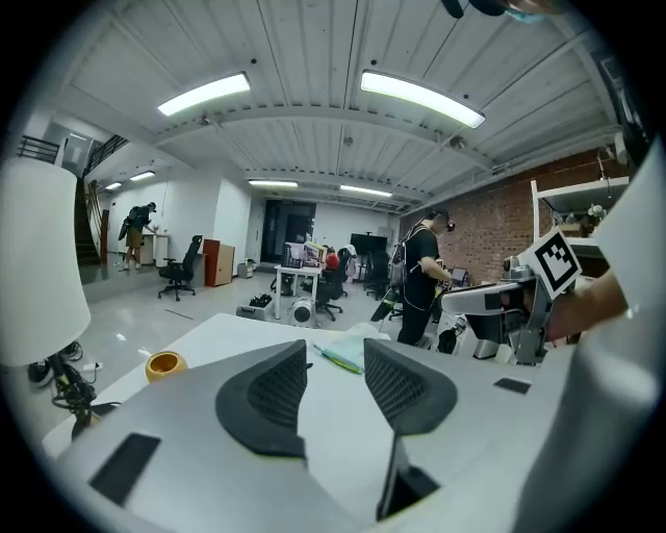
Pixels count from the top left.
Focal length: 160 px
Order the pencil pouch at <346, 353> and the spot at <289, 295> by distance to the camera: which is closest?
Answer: Closer: the pencil pouch at <346, 353>
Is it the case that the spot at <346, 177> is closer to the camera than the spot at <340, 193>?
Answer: Yes
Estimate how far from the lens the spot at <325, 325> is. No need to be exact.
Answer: 2.1 meters or so.
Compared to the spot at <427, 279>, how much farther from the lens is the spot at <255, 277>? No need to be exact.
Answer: Something like 3.1 meters.
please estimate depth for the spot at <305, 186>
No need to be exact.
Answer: Its depth is about 4.0 meters.
